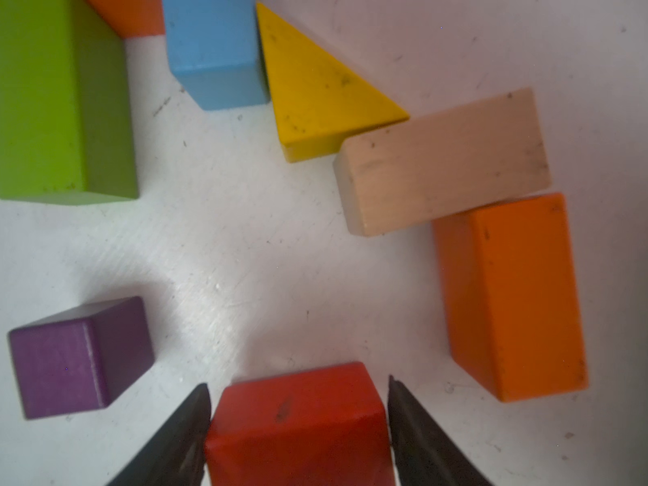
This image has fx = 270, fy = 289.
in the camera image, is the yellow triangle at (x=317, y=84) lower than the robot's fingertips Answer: no
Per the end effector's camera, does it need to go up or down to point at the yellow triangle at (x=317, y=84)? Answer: up
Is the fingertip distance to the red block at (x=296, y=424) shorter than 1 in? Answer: yes
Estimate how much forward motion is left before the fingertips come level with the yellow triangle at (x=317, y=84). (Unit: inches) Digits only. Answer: 1.4
